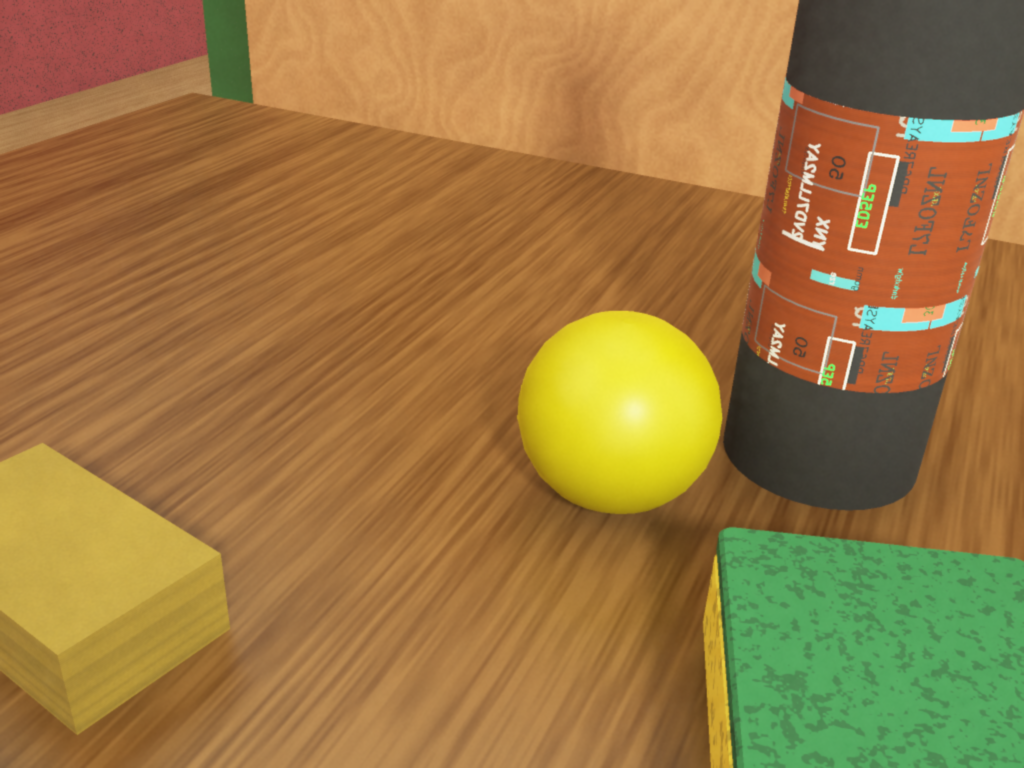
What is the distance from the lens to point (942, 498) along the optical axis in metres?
0.309

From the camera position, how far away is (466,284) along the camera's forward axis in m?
0.427

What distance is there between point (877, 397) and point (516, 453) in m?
0.107

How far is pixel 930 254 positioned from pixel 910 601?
9.1 centimetres

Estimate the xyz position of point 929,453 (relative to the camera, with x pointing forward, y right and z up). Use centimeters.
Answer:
(33.1, 13.4, -2.2)

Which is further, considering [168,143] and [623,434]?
[168,143]

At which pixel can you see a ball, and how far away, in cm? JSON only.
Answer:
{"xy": [619, 412], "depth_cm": 26.2}

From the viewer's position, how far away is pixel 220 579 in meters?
0.241

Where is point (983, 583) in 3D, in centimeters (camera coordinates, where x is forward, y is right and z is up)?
(23.0, 10.5, -4.4)

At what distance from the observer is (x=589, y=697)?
0.236m

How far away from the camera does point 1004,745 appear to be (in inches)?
7.50

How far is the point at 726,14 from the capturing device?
0.577m

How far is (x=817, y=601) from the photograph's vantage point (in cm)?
22.3

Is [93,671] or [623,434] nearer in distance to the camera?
[93,671]

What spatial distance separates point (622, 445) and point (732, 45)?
39.4 cm

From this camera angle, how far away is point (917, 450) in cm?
30.1

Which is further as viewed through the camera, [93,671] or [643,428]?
[643,428]

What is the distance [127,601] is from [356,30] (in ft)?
1.761
